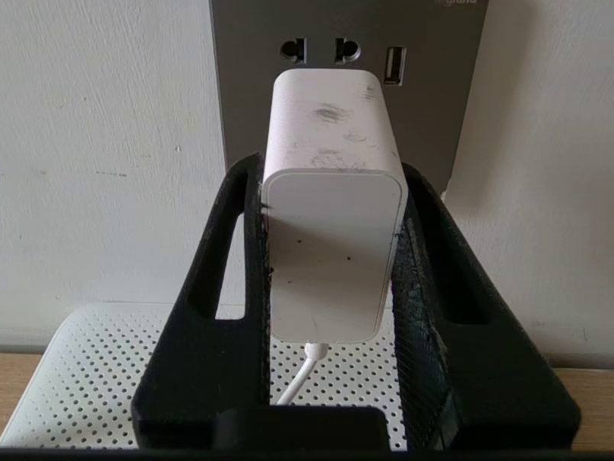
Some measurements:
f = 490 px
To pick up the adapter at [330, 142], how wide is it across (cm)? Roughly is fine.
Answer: 3 cm
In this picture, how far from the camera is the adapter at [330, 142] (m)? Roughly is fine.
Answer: 0.11 m
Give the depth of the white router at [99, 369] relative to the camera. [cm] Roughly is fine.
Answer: 21 cm
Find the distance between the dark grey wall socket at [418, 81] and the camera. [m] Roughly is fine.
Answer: 0.16 m
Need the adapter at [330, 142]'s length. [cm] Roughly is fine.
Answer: 7 cm
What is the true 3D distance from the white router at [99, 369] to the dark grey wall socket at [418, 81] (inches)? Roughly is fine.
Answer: 7 in
